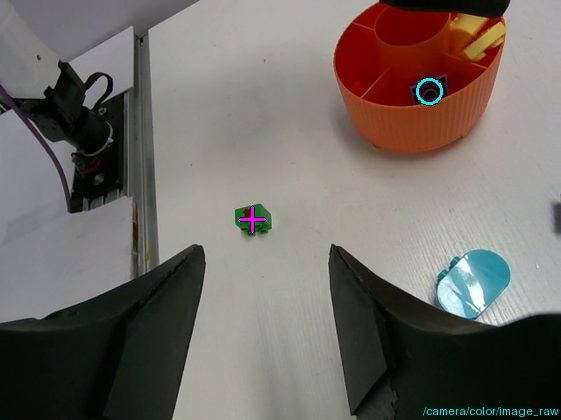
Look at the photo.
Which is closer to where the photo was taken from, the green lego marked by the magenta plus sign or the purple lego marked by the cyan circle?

The purple lego

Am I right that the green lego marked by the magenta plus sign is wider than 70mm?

No

